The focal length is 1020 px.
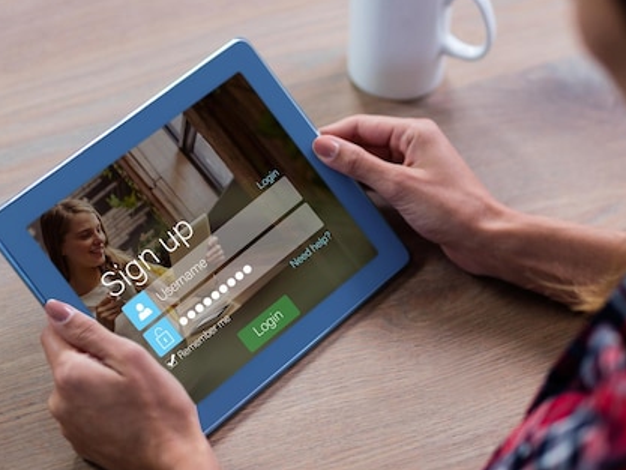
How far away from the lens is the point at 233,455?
85 centimetres

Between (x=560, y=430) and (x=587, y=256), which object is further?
(x=587, y=256)

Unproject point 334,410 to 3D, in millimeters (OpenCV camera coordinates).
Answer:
(18, 149, 866)

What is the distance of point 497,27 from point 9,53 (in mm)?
544

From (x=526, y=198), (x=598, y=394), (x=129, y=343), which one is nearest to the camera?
(x=598, y=394)

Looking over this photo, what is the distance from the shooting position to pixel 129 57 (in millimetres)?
1093

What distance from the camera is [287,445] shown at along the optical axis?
2.79 feet

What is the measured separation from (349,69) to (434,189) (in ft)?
0.71

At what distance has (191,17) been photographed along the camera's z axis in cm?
113

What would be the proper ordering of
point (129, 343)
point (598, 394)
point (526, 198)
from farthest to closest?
point (526, 198), point (129, 343), point (598, 394)

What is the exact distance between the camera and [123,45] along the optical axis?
3.61 ft

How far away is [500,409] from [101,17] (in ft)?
2.01

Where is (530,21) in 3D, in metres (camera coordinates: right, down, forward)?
(0.25, -0.24, 1.15)

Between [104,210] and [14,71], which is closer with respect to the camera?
[104,210]

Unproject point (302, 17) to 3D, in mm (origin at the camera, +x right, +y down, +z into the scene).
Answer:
(-12, -246, 1141)

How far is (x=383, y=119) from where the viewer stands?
0.98 metres

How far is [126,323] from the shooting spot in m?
0.84

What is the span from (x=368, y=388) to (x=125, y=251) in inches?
9.4

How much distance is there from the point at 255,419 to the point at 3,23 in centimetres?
55

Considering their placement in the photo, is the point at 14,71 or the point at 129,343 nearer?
the point at 129,343

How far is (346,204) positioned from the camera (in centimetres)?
94

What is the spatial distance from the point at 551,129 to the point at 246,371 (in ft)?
1.38

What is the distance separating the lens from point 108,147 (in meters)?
0.85
